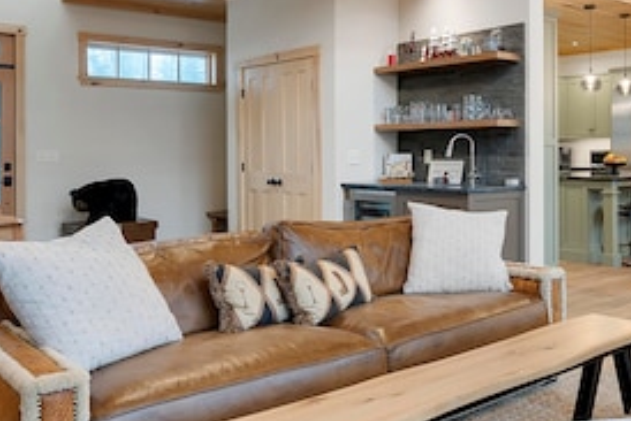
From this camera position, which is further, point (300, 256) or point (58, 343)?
point (300, 256)

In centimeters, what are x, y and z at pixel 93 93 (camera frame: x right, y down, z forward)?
(-224, -124, 766)

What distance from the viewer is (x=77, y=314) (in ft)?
7.86

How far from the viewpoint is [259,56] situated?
6538 millimetres

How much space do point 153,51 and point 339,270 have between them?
5.66 meters

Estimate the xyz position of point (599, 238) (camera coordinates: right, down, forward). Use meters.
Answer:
(2.88, 0.28, 6.83)

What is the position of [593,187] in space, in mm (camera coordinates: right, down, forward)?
(2787, -229, 6752)

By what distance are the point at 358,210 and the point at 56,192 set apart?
3.40 metres

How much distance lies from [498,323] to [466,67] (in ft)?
9.35

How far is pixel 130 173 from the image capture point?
7.91 m

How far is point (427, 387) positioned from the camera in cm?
209

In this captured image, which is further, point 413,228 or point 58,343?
point 413,228

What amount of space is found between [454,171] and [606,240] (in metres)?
2.27

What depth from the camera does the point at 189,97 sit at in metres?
8.29

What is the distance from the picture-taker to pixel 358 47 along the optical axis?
5754mm

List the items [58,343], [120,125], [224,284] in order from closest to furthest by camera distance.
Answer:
[58,343], [224,284], [120,125]

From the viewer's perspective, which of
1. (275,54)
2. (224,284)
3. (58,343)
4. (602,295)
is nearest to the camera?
(58,343)

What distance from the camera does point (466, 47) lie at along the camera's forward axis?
17.3 ft

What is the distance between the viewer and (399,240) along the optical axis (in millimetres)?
3470

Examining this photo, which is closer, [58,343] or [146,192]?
[58,343]

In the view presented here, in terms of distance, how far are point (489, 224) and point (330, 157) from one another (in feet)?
8.06

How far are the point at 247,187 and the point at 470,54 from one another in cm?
263

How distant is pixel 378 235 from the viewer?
343 cm
